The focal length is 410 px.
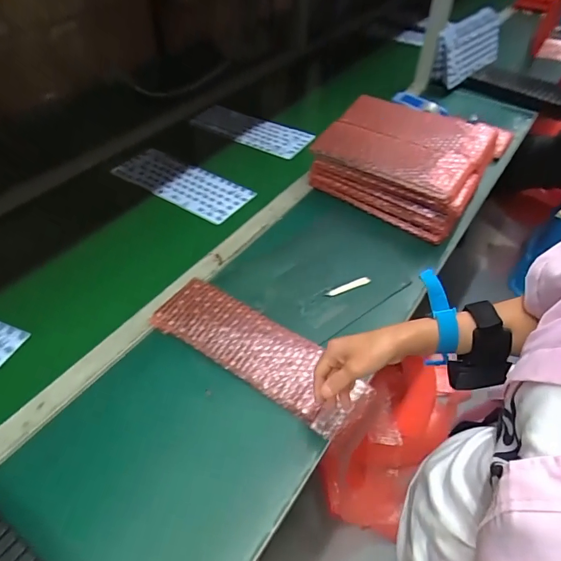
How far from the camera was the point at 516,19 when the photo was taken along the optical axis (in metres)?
1.420

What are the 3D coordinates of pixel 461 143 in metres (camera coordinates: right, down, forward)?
(0.330, -0.249, 0.741)

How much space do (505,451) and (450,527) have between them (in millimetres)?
99

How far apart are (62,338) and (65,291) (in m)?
0.111

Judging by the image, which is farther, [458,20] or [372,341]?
[458,20]

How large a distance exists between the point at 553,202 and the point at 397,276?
1.403 metres

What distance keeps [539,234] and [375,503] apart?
54.60 inches

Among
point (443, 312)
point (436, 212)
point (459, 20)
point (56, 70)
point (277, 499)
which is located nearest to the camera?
point (443, 312)

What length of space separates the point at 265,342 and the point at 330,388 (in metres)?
0.156

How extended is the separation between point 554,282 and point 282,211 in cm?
53.3

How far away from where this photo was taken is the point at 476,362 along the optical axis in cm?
41.7

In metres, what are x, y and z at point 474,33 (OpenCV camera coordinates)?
(0.551, -0.700, 1.155)

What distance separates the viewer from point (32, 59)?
1291mm

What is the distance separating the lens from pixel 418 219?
737mm

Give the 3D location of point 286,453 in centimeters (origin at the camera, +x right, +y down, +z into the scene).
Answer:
(0.9, 27.0, 63.4)

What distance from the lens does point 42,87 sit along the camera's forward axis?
1.353 m

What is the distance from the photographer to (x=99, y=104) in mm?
1383

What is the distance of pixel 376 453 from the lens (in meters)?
1.122

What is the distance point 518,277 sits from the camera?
155.6cm

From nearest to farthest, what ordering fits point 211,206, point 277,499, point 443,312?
point 443,312, point 277,499, point 211,206

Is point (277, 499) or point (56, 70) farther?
point (56, 70)

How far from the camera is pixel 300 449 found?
63.1 centimetres
